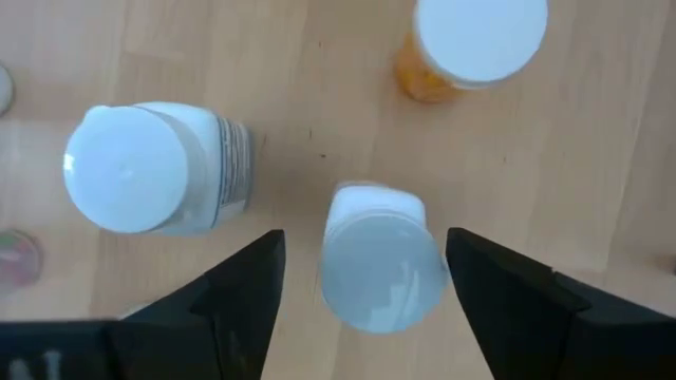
Scanning sideways across the image, starting from which edge, left or right, would the white bottle located at (158, 156) turn up later?
right
Which half of the photo, right or left, would you crop off to keep the round cap located at (125, 157)?
right
